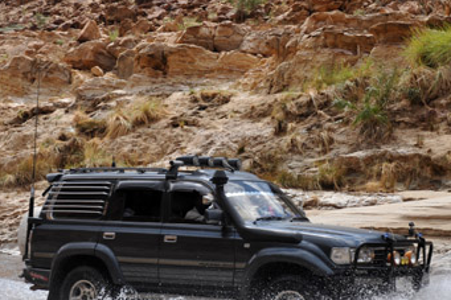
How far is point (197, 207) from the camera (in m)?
8.219
